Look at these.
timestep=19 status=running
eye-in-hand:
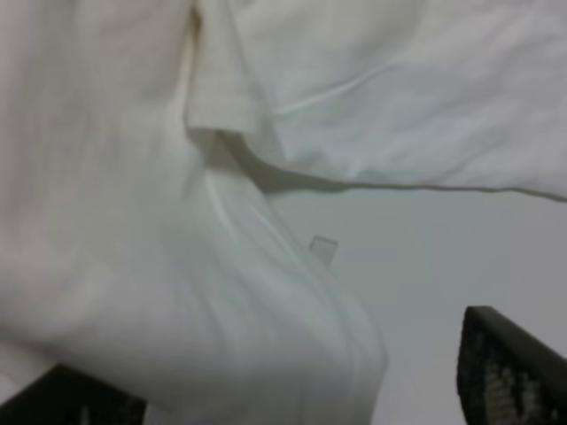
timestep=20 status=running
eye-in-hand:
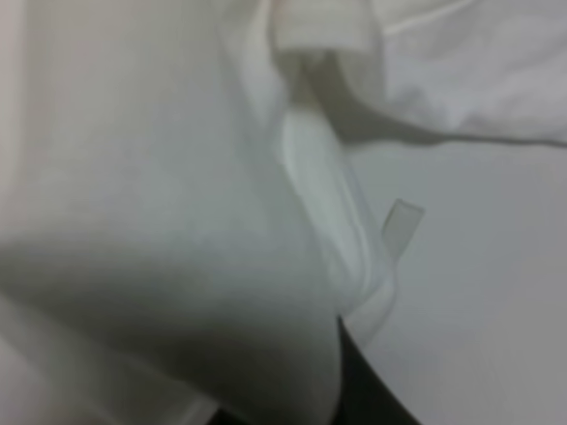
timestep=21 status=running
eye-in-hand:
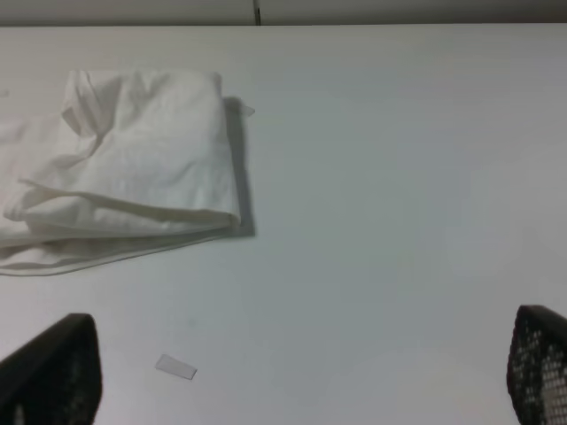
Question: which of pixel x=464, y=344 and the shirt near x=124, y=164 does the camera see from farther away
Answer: shirt near x=124, y=164

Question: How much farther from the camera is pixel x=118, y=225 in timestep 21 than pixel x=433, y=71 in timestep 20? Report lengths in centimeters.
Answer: 28.3

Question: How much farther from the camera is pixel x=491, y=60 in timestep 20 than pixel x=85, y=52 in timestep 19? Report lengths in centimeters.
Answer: 2.1

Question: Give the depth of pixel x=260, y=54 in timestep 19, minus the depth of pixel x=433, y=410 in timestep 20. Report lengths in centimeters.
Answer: -2.4

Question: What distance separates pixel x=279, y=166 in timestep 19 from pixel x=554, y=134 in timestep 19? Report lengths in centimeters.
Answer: 10.7

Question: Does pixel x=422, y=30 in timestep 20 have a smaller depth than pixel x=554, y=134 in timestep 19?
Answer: Yes

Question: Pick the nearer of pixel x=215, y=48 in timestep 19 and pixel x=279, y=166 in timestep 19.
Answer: pixel x=215, y=48 in timestep 19

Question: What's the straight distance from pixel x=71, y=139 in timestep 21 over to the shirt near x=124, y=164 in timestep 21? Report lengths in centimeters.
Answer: 7.9

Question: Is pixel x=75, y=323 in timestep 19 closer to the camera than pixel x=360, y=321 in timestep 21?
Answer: Yes

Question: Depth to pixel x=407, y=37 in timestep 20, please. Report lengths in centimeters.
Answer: 13.3

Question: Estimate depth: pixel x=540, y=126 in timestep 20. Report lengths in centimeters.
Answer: 15.1

